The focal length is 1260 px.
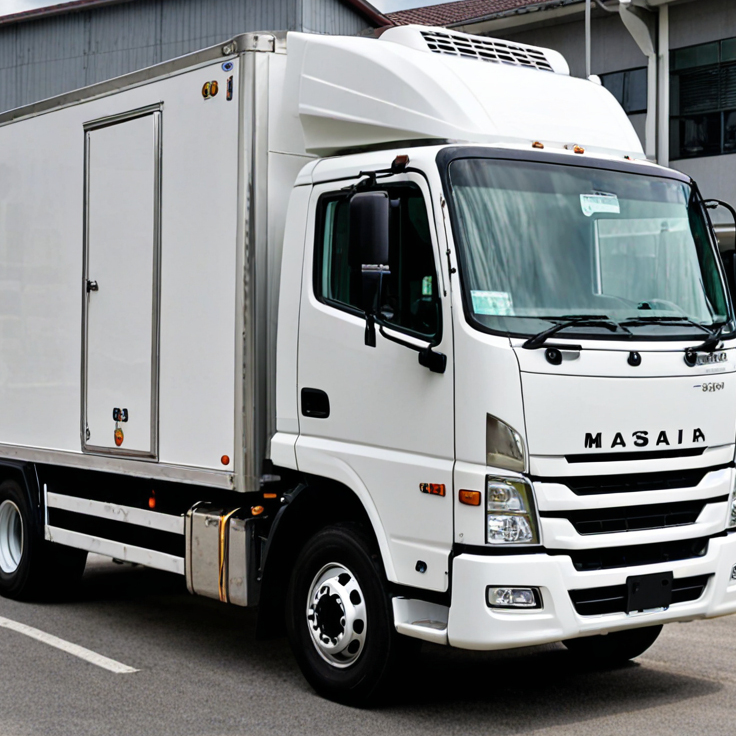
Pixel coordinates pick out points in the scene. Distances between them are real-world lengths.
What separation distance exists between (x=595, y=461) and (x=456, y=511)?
2.25ft

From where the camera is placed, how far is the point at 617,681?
22.7 feet

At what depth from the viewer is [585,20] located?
73.2 ft

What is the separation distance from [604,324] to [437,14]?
1008 inches

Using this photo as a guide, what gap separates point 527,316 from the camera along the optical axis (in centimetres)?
578

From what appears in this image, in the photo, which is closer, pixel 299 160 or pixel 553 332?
pixel 553 332

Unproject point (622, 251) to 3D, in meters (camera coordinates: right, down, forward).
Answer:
(1.25, -0.57, 6.22)

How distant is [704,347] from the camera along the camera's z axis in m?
6.17

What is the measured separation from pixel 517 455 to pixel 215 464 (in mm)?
1989

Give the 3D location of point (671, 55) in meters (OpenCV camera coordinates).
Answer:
(5.39, -5.55, 22.40)

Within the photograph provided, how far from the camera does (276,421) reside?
6.72 meters

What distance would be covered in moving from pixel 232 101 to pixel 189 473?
207 cm

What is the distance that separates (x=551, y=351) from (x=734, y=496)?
148 centimetres

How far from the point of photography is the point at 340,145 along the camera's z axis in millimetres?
6575

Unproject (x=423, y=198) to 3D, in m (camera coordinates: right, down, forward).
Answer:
(0.26, -0.79, 5.88)

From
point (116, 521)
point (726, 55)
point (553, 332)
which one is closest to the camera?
point (553, 332)

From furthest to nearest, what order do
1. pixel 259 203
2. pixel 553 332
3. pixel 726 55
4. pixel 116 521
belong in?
pixel 726 55 > pixel 116 521 > pixel 259 203 > pixel 553 332

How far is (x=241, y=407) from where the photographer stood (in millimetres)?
6710

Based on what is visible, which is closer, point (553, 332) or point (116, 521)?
point (553, 332)

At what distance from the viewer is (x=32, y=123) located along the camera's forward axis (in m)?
8.69

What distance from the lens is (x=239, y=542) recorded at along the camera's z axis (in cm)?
677

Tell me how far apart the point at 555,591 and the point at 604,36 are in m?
19.5

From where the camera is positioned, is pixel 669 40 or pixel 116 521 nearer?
pixel 116 521
